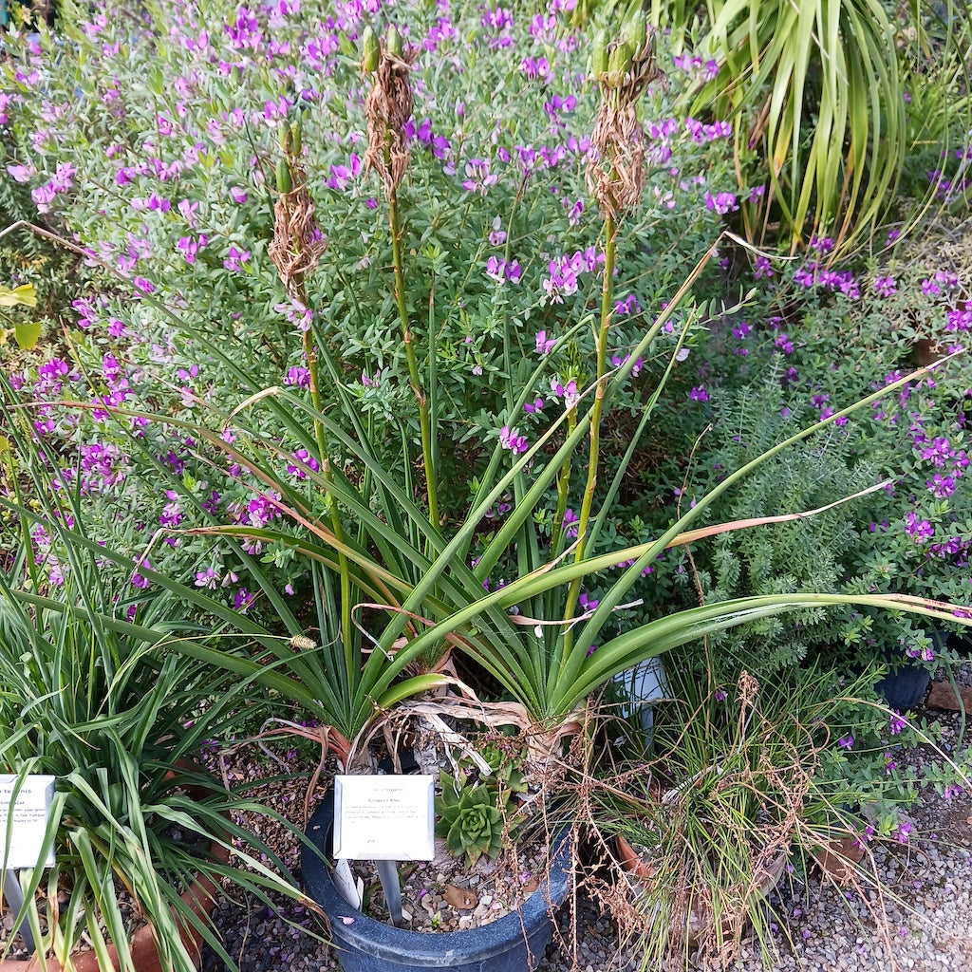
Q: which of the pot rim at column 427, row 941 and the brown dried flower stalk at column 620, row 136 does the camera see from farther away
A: pot rim
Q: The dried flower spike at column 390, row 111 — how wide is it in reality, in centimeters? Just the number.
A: 4.6
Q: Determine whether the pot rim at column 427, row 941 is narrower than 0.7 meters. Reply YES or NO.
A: YES
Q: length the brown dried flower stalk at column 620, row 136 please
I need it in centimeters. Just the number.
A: 17.1
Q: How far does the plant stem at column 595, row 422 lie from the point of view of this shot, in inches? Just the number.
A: 49.1
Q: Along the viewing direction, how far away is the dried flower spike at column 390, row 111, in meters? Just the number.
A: 1.083
